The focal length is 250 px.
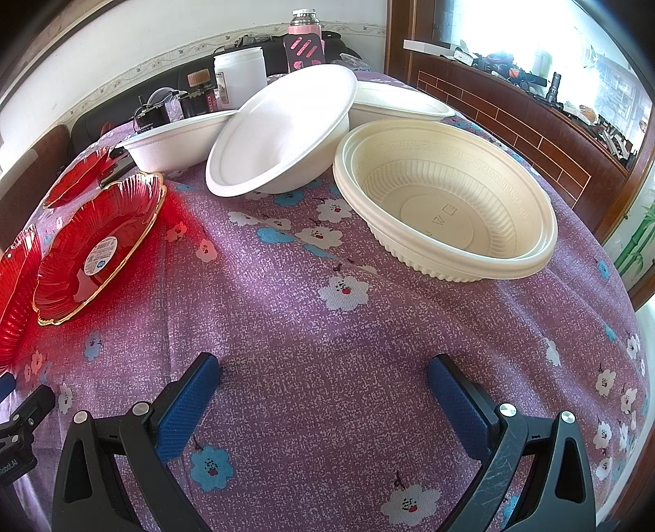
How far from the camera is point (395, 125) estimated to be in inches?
6.23

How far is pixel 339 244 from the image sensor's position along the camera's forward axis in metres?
0.155

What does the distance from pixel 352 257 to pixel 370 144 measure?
0.274 ft

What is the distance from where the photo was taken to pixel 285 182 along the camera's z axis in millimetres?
153

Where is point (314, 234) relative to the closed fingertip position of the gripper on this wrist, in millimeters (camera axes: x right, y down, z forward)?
(-7, -67, 30)

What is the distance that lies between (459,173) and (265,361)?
19.6 cm

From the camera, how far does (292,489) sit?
80mm

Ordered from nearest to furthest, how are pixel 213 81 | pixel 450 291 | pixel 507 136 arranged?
pixel 450 291, pixel 213 81, pixel 507 136

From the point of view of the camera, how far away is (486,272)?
0.092 metres

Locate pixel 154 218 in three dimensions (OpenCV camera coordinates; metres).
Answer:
(-0.110, -0.042, 0.134)

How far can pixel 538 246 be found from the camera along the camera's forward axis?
0.098m

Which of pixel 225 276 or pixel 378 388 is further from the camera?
pixel 225 276

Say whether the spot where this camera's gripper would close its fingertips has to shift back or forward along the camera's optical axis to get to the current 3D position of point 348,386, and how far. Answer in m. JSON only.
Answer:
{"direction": "back", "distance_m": 0.022}

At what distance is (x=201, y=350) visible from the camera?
0.380ft

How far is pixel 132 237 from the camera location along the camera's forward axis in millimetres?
164

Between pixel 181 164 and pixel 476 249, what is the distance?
254 millimetres

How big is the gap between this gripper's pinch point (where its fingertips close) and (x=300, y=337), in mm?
18

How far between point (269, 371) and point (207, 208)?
11.4cm

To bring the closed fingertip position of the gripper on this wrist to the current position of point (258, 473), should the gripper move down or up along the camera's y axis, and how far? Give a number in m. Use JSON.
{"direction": "down", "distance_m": 0.046}

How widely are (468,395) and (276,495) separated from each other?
0.089 meters

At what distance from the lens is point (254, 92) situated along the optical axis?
317mm

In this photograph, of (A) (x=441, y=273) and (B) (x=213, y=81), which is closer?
(A) (x=441, y=273)

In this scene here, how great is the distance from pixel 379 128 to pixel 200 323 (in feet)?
0.573

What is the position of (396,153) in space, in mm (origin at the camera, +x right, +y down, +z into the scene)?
(57, -100, 171)

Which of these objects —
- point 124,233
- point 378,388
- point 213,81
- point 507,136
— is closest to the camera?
point 378,388

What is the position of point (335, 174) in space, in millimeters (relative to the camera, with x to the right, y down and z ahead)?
(6, -58, 125)
